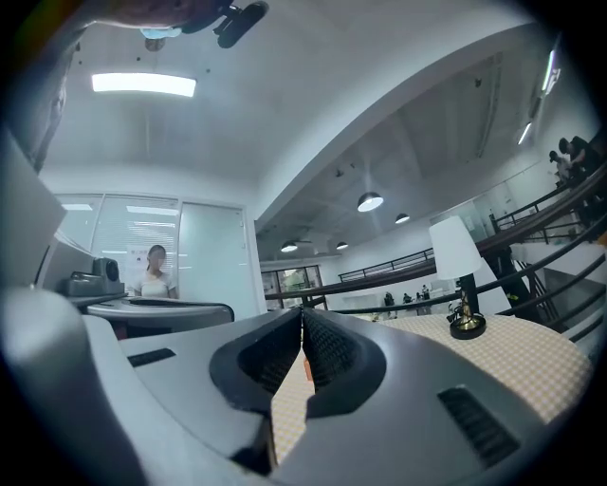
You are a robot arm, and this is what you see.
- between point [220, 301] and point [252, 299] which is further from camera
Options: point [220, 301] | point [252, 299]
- point [252, 299]
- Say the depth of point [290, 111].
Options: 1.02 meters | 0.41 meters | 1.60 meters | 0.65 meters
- 1.60 meters
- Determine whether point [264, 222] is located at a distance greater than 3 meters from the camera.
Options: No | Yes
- No
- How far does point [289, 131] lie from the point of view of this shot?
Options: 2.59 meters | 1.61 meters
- 1.61 meters
